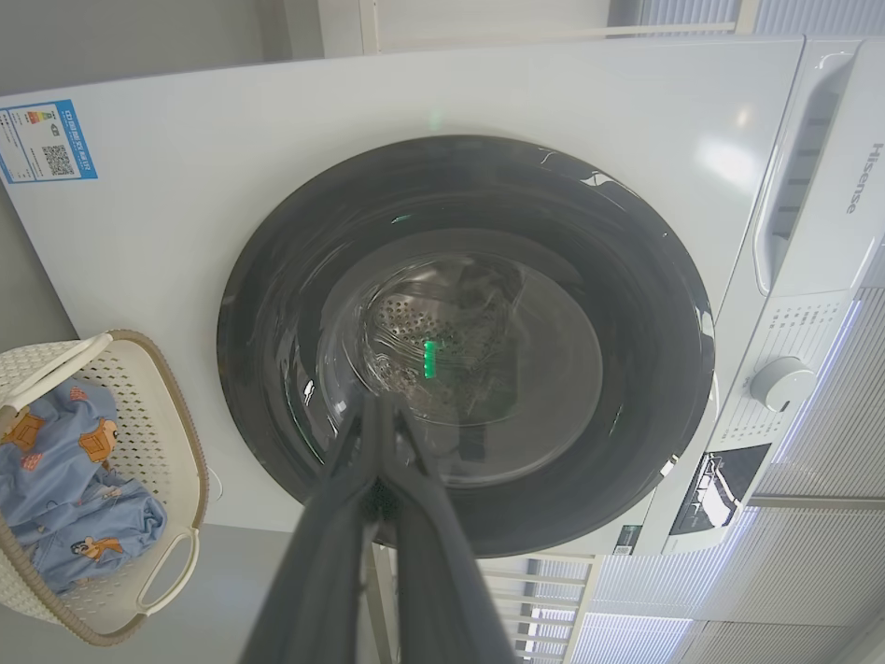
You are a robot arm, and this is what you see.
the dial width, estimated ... 51 mm
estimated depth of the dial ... 415 mm
